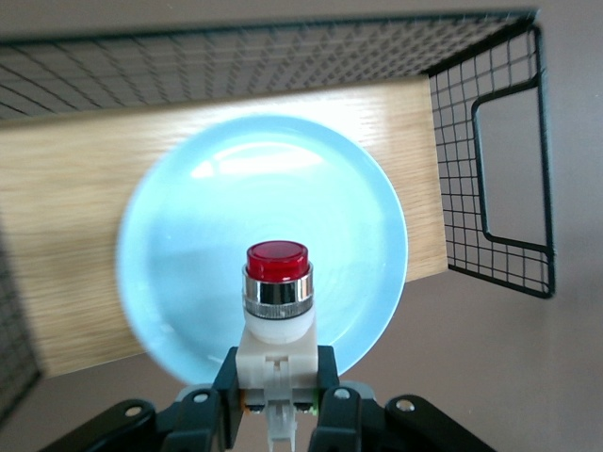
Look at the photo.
Q1. For the log: distance between point (221, 318) and the plate seen at (188, 236) in centimeters? A rough figure will do. Say it as you would aloud.
A1. six centimetres

Q2. Let me know the depth of the red button seen at (277, 307). Measure in centimeters. A rough figure will do. Say it as you would aloud.
A2. thirteen centimetres

Q3. From the camera's point of view, which is nearer: point (382, 423) or the plate seen at (188, 236)?
A3. point (382, 423)

Q4. From where this photo was taken, how far away is point (414, 312) in centimeters? A rough figure will do. Say it as you would aloud.
A4. sixty centimetres

Q5. Depth estimate for point (157, 67), please. Measure in centimeters. A rough figure will do. Say it as you would aloud.
A5. seventeen centimetres

Q6. Where along the depth axis is point (341, 88), counting from the camera in centimeters? A rough figure will do. Say it as you would aloud.
A6. twenty-five centimetres

Q7. what depth is point (221, 318) at
Measure in centimeters. A rough figure will do. Say it as you would aloud.
A7. twenty-five centimetres

